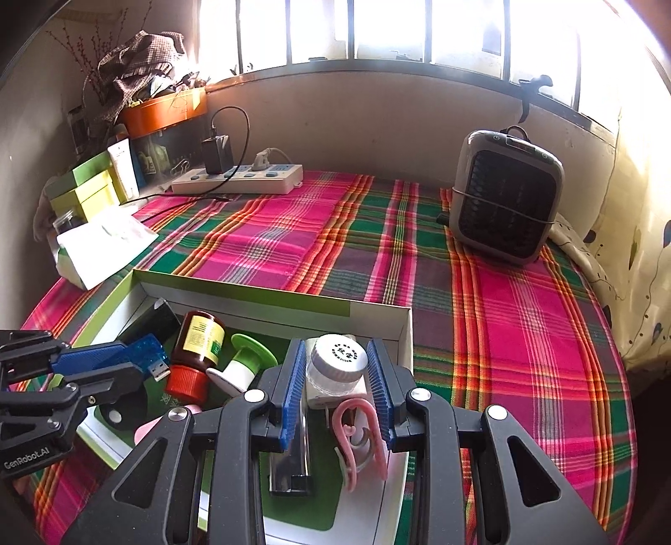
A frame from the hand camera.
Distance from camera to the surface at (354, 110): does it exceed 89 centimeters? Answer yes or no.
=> no
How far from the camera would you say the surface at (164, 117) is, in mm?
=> 392 millimeters
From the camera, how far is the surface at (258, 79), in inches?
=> 16.7 inches
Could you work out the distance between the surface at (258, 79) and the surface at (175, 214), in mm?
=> 359 millimeters
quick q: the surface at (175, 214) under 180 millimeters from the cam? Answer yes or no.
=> no
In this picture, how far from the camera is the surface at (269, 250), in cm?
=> 25.6 centimeters
